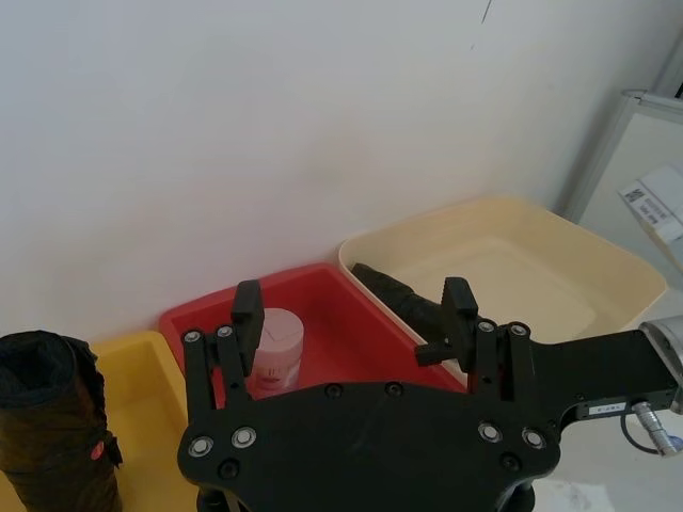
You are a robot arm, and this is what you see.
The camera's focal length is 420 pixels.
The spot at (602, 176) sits 88.0 centimetres from the camera.
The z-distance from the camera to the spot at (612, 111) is 85.3 centimetres.
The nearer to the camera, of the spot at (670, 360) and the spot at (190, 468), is the spot at (190, 468).
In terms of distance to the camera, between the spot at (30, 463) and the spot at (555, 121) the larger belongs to the spot at (555, 121).
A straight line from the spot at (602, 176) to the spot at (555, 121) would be 27.4 centimetres long.
